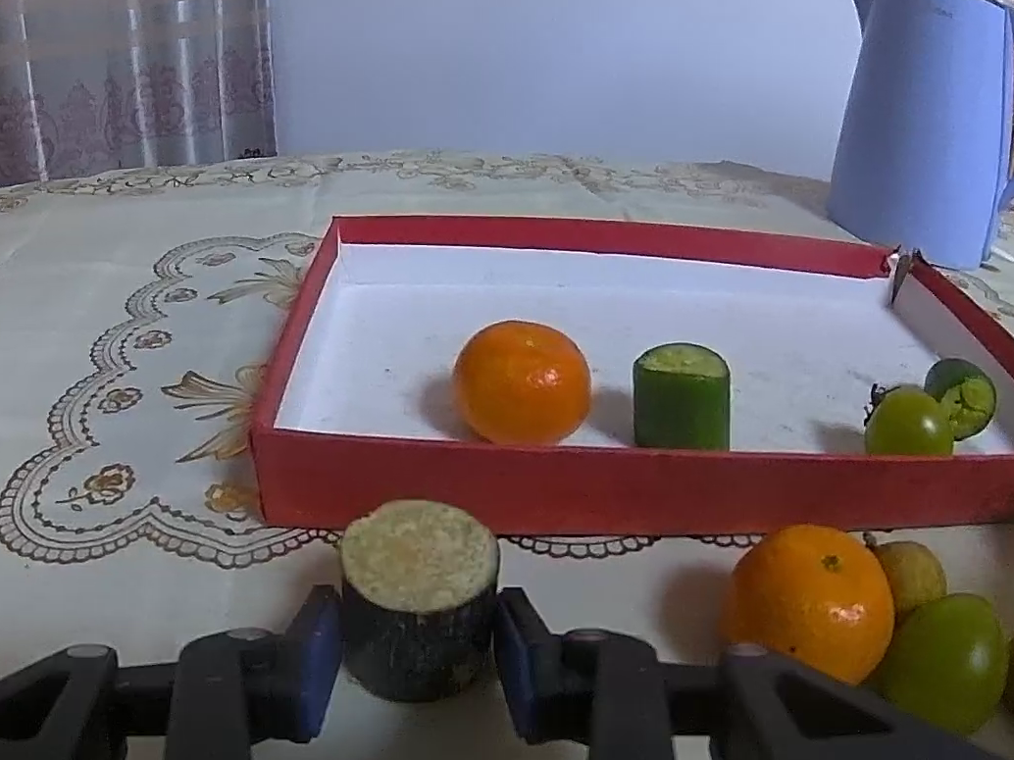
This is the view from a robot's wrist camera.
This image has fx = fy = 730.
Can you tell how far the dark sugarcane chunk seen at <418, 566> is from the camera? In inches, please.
Somewhere near 5.6 inches.

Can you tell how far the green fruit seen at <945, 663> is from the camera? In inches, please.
Somewhere near 5.1 inches.

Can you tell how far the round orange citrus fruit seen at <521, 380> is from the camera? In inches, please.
Somewhere near 8.8 inches.

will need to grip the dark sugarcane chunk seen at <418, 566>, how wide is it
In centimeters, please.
Around 3.0 centimeters across.

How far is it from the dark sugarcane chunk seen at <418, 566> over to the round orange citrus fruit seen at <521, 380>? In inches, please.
Just about 3.8 inches.

